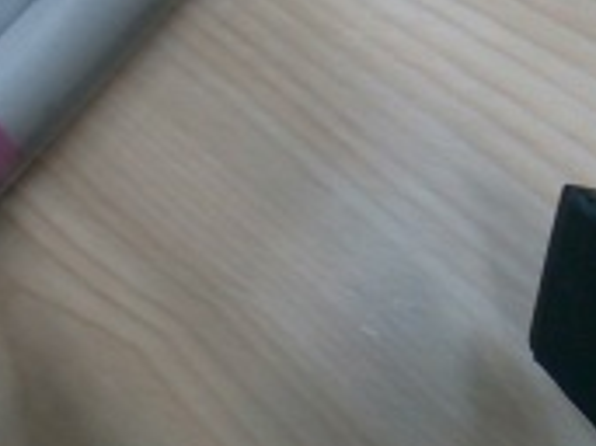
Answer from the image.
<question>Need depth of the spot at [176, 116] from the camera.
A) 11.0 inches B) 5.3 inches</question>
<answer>B</answer>
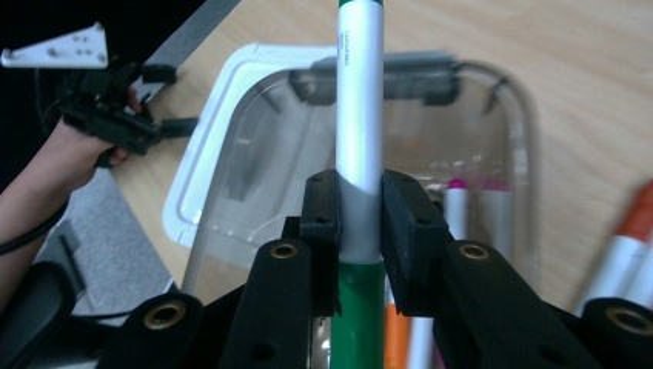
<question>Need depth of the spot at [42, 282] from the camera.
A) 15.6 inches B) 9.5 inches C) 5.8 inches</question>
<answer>A</answer>
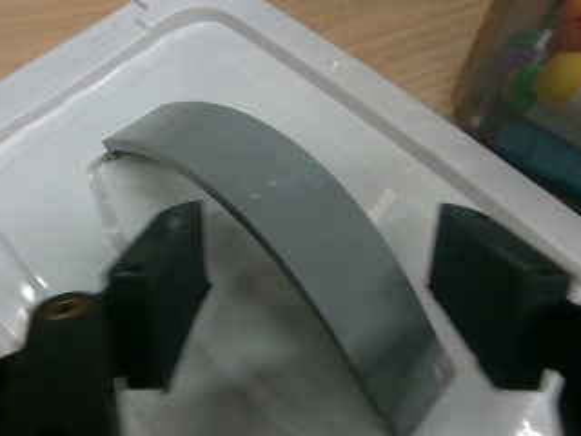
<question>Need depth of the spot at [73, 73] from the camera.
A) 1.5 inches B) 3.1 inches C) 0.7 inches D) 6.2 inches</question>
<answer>D</answer>
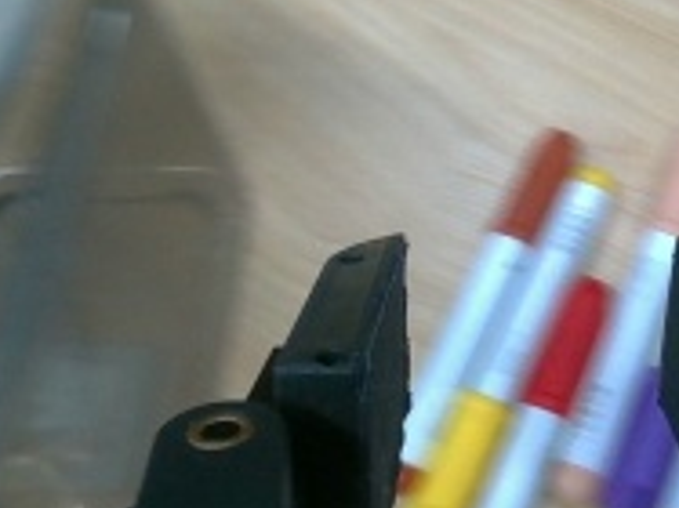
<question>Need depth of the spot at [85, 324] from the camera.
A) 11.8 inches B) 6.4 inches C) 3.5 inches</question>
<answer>A</answer>
